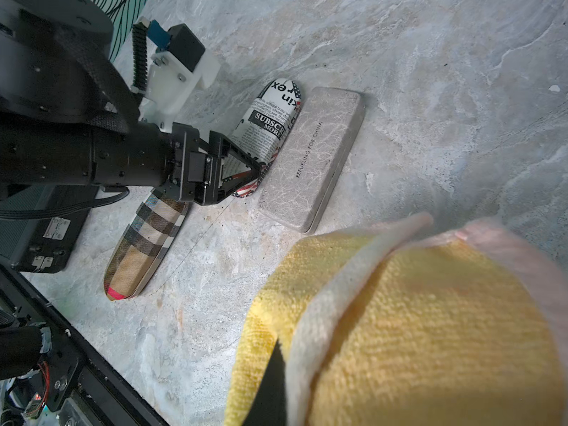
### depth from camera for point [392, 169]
262 mm

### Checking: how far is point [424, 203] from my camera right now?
239 mm

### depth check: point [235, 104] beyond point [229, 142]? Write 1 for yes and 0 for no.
1

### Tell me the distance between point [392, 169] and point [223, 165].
185 mm

